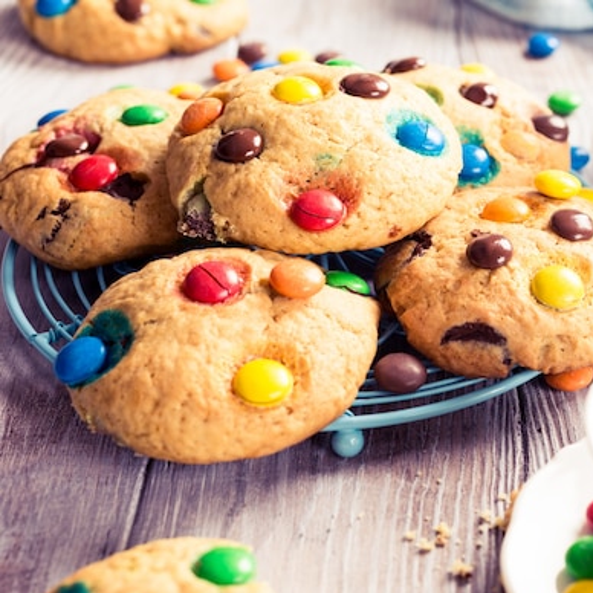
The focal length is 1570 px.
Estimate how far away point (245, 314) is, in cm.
36.2
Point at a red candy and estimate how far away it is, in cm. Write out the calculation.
Location: (213, 283)
Edges: (182, 288), (242, 277)
Apparent span = sqrt((242 - 182)^2 + (288 - 277)^2) = 61 px
Physical span ≈ 1.4 cm
Depth = focal length * physical span / apparent span = 1570 * 1.4 / 61 = 36.0 cm
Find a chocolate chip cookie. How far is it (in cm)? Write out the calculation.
Location: (311, 161)
Edges: (167, 164), (460, 152)
Apparent span = sqrt((460 - 167)^2 + (164 - 152)^2) = 293 px
Physical span ≈ 7.2 cm
Depth = focal length * physical span / apparent span = 1570 * 7.2 / 293 = 38.6 cm
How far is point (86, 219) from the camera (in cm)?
40.5
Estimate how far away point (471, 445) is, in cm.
37.9
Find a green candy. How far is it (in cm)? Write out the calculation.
Location: (226, 566)
Edges: (193, 567), (254, 564)
Apparent span = sqrt((254 - 193)^2 + (567 - 564)^2) = 61 px
Physical span ≈ 1.2 cm
Depth = focal length * physical span / apparent span = 1570 * 1.2 / 61 = 30.9 cm
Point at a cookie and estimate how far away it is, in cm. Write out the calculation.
Location: (220, 355)
Edges: (58, 376), (376, 330)
Apparent span = sqrt((376 - 58)^2 + (376 - 330)^2) = 321 px
Physical span ≈ 7.3 cm
Depth = focal length * physical span / apparent span = 1570 * 7.3 / 321 = 35.7 cm
